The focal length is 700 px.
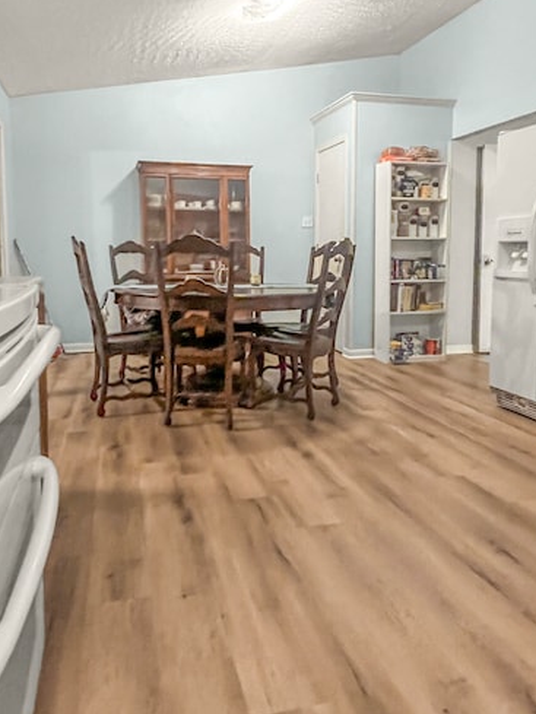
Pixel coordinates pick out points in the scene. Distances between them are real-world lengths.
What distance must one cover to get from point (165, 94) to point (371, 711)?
643 centimetres

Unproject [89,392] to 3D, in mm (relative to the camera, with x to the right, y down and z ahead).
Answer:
(-1219, 246, 4775)

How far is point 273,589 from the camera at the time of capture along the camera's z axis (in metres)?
1.97

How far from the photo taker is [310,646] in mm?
1674

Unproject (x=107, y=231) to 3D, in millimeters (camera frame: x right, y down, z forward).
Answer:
(-1539, -1195, 6773)

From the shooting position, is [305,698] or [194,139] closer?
[305,698]

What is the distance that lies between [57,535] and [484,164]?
5402 millimetres

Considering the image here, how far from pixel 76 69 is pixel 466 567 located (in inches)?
199

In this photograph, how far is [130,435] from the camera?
3.67 metres

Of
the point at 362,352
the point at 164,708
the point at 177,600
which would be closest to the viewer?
the point at 164,708

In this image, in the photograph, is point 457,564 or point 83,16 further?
point 83,16

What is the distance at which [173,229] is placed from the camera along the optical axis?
21.4 feet

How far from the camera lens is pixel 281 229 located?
719 centimetres

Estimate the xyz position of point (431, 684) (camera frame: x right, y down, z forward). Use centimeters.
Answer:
(37, 73, 152)

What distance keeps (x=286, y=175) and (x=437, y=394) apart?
10.9 ft

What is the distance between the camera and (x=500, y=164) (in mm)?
4238

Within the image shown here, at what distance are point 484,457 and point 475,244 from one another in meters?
3.63

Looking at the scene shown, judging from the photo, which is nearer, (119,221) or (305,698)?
(305,698)

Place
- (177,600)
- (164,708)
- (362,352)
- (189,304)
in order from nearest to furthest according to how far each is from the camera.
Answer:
1. (164,708)
2. (177,600)
3. (189,304)
4. (362,352)

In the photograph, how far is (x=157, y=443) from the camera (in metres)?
3.54

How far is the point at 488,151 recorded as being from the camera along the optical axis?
635cm

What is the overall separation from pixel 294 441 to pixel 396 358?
278 centimetres

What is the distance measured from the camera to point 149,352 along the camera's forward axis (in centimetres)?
428
